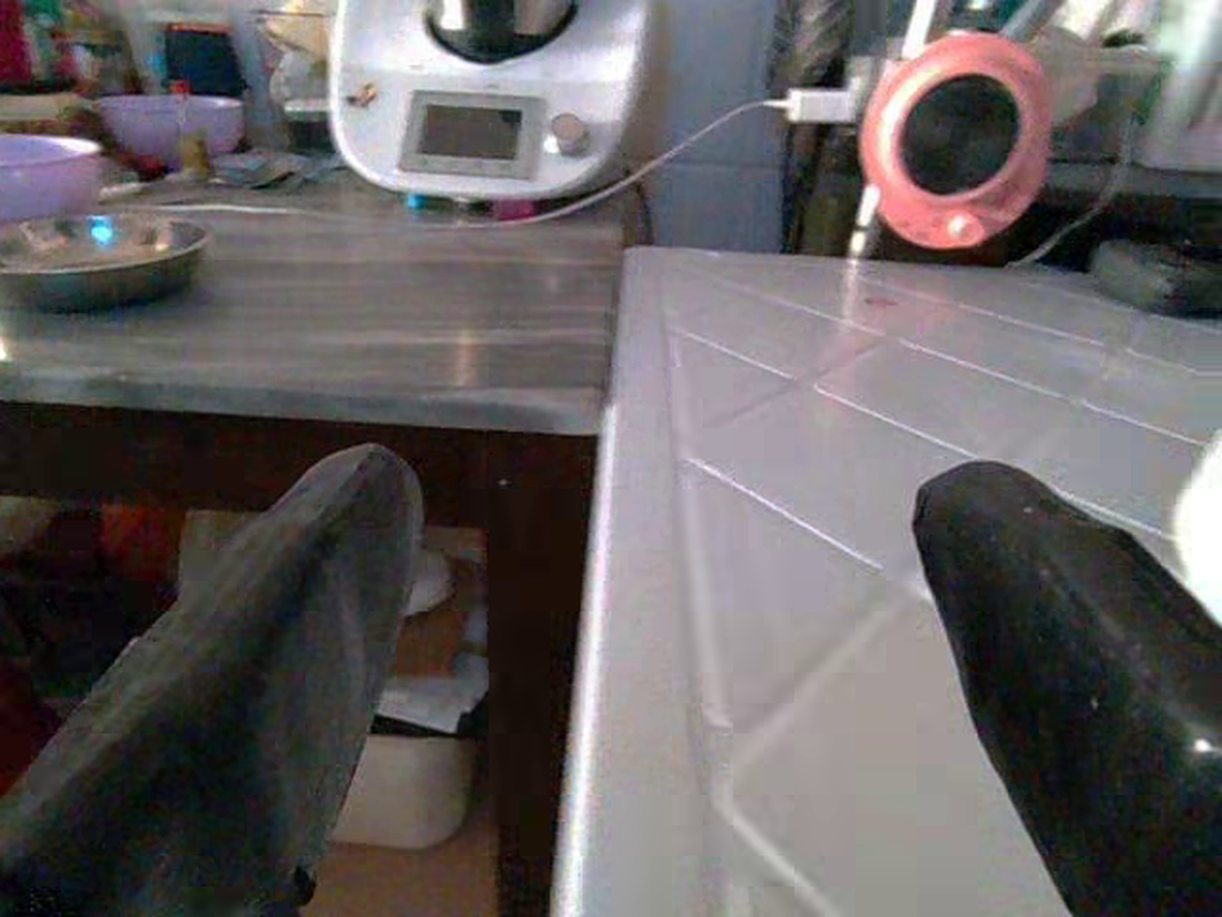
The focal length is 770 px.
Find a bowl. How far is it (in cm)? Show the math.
Pixel: (146, 123)
Edge pixels: (170, 96), (170, 165)
Apparent size = 165 - 96 = 69 px
Physical size: about 7.4 cm
Depth = focal length * physical size / apparent size = 770 * 7.4 / 69 = 82.6 cm
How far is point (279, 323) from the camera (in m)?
0.44
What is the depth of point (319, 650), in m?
0.07
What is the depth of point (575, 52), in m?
0.71
